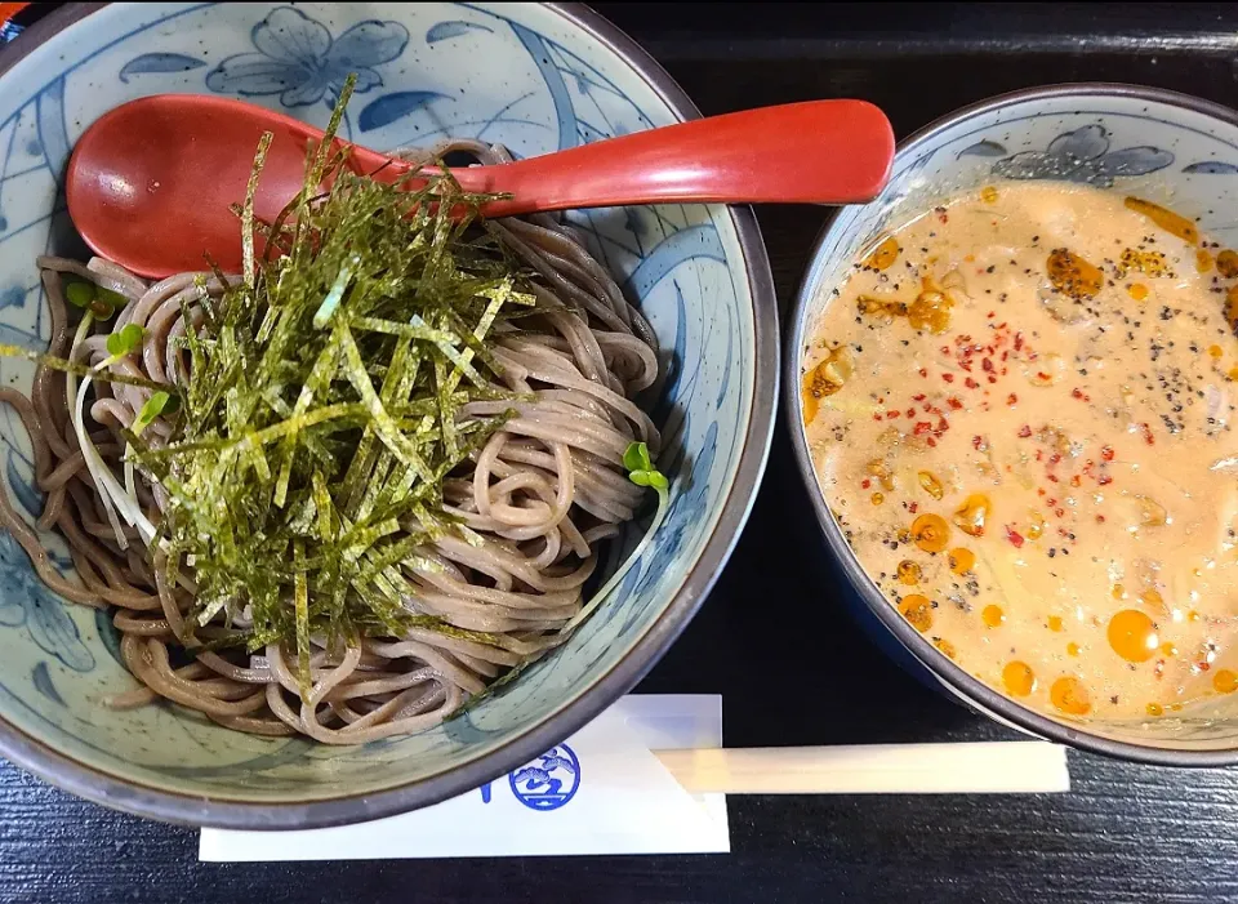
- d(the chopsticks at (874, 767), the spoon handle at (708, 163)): 14.8 cm
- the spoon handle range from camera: 25.0 cm
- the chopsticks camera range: 29.2 cm
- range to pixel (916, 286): 29.7 cm
